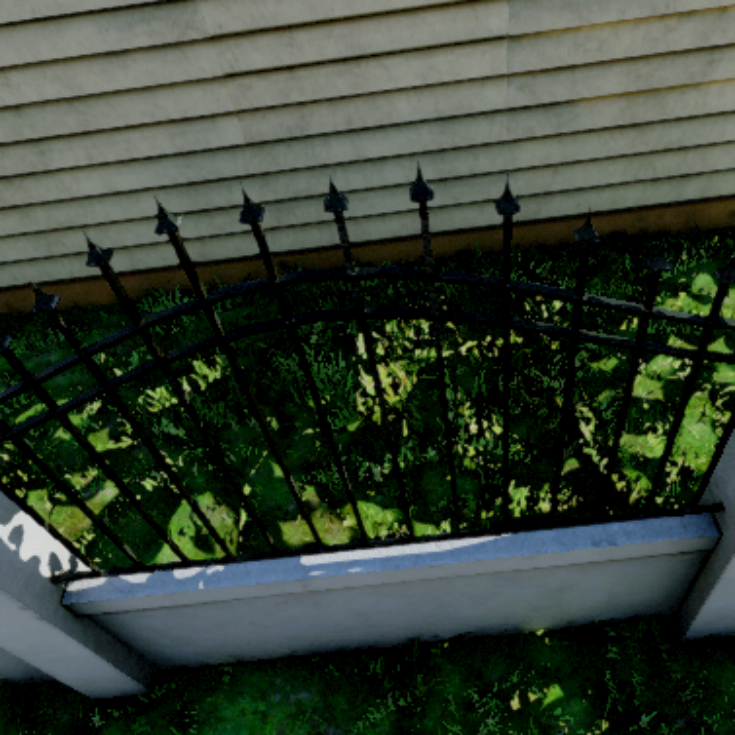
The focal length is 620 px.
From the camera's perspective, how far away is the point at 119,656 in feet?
10.8

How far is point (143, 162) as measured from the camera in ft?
16.7

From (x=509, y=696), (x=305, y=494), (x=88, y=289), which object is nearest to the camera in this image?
(x=509, y=696)

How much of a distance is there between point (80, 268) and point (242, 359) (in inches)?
69.6

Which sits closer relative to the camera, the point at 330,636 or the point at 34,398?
the point at 330,636

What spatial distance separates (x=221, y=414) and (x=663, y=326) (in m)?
3.51

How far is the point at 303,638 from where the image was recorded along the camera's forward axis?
3335 mm

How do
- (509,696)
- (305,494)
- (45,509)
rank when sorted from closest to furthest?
(509,696)
(305,494)
(45,509)

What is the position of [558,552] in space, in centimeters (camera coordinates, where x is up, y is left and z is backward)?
(-82, -84, -264)

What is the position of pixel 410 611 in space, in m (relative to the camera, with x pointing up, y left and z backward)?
(-1.25, -0.23, -3.11)

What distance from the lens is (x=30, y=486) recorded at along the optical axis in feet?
15.3

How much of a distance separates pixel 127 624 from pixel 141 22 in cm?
375

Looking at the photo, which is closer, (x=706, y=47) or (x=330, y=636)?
(x=330, y=636)

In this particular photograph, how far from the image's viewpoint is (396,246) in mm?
5644

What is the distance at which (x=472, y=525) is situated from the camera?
3.89 m

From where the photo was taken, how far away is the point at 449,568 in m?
2.72

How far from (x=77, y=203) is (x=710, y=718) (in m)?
5.64

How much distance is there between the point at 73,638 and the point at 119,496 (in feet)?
5.52

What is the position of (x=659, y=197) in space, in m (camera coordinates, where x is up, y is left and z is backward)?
(1.44, -2.52, -5.24)

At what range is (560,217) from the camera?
5.42 metres

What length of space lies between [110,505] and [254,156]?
282 centimetres

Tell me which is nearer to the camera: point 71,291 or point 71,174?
point 71,174

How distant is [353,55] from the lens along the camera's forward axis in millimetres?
4469
